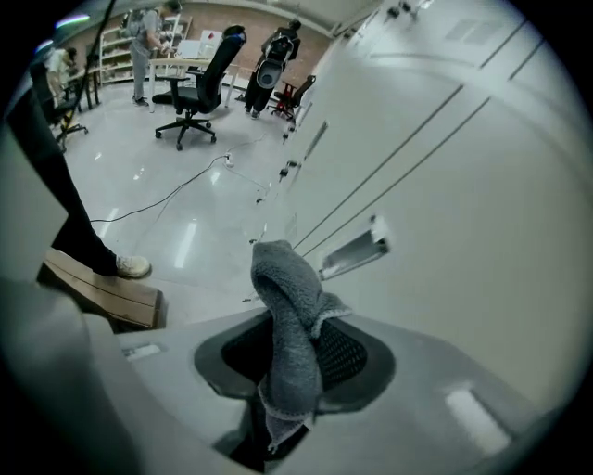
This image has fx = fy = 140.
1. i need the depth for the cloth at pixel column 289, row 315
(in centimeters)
8.7 cm
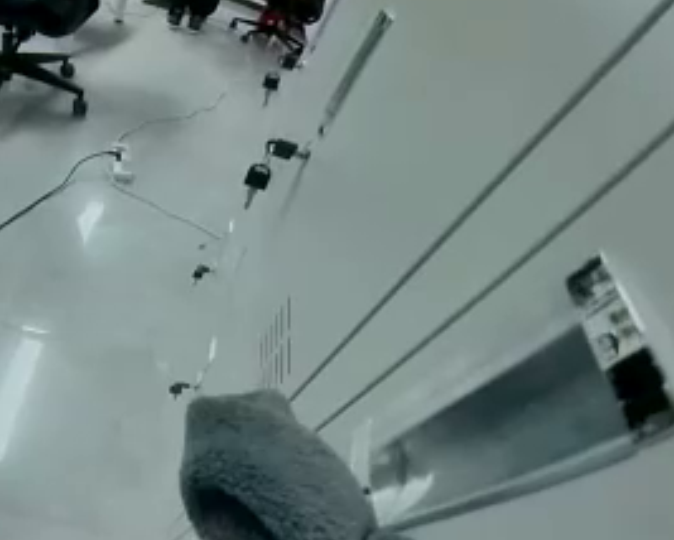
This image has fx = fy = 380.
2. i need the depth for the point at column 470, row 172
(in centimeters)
13.2 cm
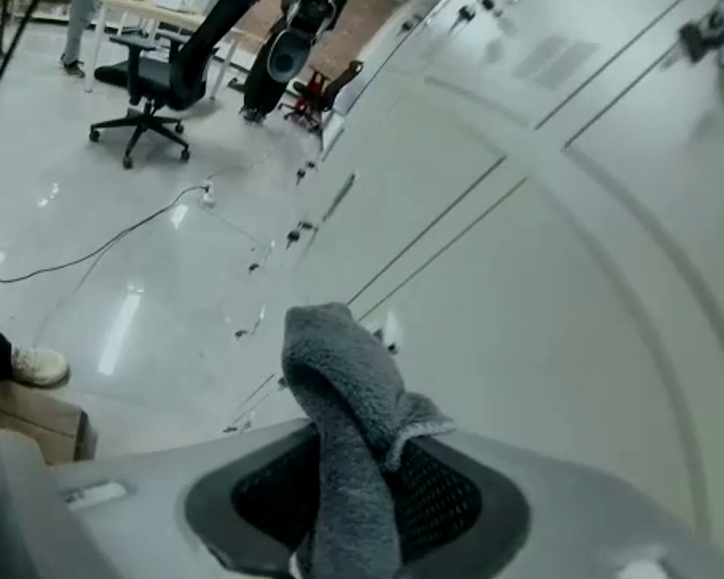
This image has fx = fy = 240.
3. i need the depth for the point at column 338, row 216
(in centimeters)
38.2 cm
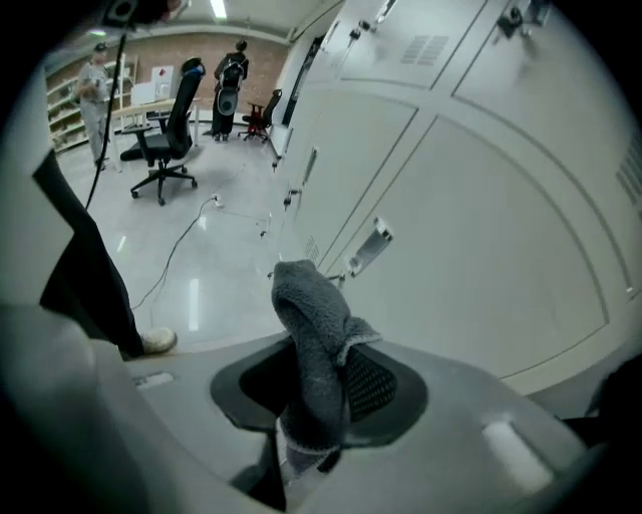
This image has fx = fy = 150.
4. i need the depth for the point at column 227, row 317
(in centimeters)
68.9 cm
